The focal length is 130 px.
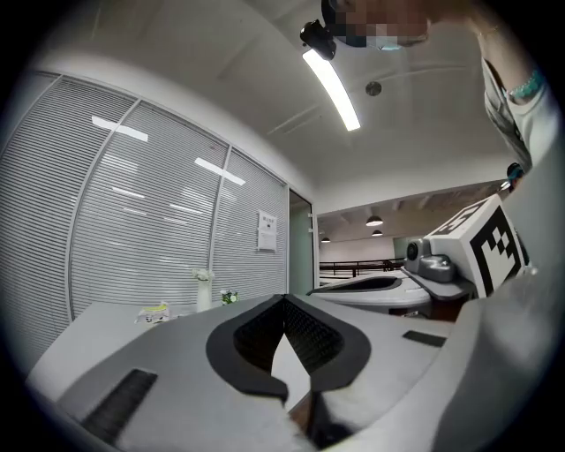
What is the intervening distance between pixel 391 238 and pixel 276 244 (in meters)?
3.754

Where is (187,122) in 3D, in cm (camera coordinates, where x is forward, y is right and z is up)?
(99.0, -100.4, 109.1)

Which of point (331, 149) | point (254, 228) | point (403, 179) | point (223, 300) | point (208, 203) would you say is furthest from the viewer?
point (331, 149)

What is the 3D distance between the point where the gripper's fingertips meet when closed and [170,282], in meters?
1.174

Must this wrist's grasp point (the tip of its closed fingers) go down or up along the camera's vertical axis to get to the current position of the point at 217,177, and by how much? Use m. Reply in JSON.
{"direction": "up", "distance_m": 0.578}

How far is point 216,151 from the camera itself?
129.2cm

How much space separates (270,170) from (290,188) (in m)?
0.559

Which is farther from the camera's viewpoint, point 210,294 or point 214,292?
point 214,292

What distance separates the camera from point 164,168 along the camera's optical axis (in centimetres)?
85.1

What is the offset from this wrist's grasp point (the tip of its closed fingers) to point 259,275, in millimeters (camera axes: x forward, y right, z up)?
(1413, -293, -541)

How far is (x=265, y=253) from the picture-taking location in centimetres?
164.7

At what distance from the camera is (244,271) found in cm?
136.2

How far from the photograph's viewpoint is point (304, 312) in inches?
2.96

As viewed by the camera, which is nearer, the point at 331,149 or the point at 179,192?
the point at 179,192

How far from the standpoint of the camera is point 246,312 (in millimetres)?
72

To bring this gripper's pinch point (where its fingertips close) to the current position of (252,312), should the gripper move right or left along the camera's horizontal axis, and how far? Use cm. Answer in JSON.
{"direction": "left", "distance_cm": 2.8}

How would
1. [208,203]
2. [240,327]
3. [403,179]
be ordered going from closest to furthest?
1. [240,327]
2. [208,203]
3. [403,179]

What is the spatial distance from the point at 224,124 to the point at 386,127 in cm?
329.0

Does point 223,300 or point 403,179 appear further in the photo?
point 403,179

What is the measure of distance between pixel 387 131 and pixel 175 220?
4.166m

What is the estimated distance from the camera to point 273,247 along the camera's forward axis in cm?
176.3

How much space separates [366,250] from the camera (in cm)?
383.2

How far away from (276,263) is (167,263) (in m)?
1.281

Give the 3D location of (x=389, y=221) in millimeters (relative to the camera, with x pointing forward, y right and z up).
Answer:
(3549, 3350, 168)

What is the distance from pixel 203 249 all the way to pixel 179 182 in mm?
634

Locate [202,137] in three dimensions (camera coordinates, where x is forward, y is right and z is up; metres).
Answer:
(1.158, -0.887, 0.977)

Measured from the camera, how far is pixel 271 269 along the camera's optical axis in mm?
1685
